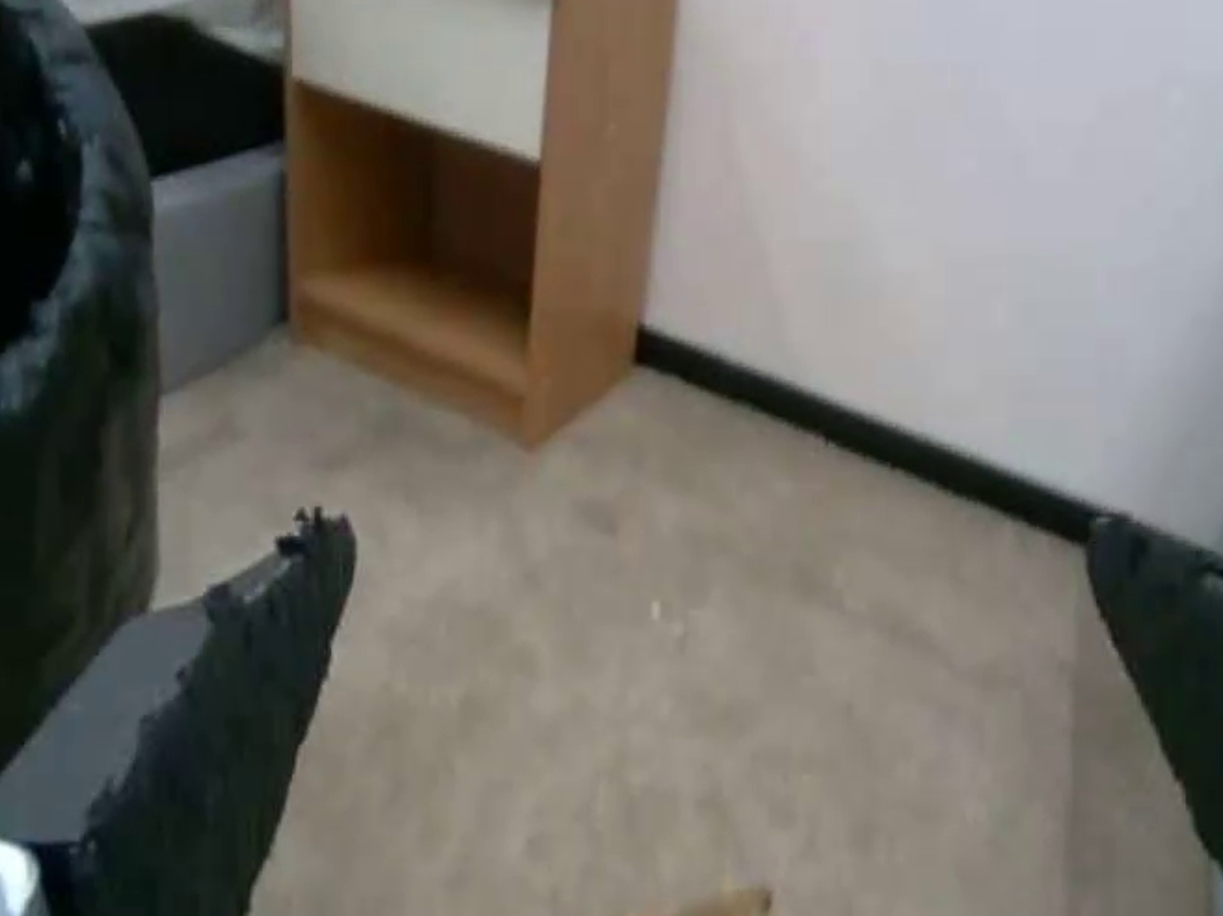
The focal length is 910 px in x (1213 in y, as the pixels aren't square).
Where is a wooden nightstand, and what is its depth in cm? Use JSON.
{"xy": [479, 79], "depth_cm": 104.9}
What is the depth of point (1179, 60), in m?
1.042
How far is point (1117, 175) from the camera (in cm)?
109.8
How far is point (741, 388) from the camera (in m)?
1.370
